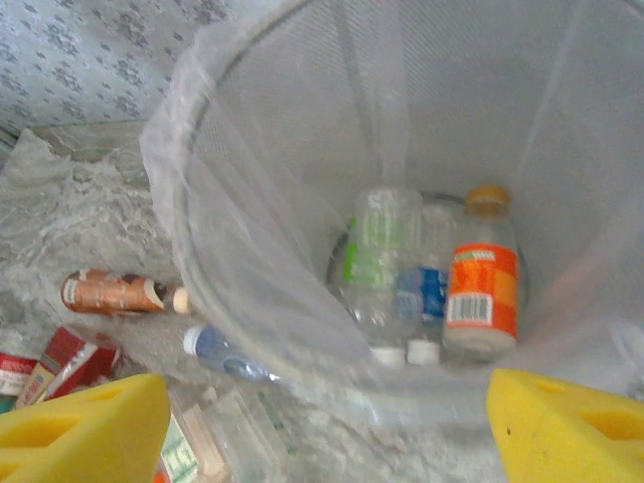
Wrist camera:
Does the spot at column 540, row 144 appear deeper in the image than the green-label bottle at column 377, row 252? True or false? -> false
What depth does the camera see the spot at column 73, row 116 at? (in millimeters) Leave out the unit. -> 689
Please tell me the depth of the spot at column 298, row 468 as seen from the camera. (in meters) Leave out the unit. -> 0.400
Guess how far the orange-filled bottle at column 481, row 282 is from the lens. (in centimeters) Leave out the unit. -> 32.4
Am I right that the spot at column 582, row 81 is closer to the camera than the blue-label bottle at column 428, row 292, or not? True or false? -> true
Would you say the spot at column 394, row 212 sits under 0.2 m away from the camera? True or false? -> false
